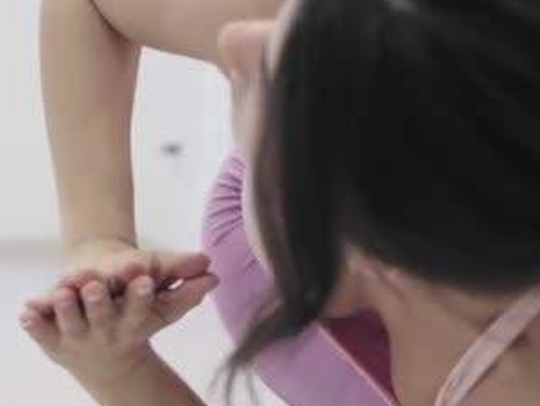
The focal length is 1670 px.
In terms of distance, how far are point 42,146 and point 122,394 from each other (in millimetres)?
2903

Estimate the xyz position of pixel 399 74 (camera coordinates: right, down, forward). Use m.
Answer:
(0.06, -0.06, 0.80)

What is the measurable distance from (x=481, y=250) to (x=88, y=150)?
500 mm

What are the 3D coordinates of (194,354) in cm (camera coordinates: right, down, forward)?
(-14, 29, 321)

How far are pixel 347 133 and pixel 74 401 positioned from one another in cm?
217

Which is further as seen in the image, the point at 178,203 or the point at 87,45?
the point at 178,203

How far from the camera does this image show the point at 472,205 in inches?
32.1

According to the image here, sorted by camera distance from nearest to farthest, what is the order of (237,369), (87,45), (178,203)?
(237,369) → (87,45) → (178,203)

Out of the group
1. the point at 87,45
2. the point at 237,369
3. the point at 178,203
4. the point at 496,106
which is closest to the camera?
the point at 496,106

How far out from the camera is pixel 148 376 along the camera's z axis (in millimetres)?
1222

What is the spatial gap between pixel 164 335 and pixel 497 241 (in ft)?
8.33

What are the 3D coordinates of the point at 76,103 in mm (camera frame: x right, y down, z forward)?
(-147, -76, 1265)

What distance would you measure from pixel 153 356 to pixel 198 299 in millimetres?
106

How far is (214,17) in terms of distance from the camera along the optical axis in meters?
1.12

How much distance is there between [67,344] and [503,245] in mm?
404

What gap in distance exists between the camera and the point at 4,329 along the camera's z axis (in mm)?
3383

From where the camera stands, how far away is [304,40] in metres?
0.83

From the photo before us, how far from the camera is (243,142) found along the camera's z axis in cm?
95

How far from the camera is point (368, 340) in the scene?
124cm

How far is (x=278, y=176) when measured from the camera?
2.82ft

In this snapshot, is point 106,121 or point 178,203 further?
point 178,203

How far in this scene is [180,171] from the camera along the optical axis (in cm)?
406

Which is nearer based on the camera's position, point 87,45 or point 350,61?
point 350,61
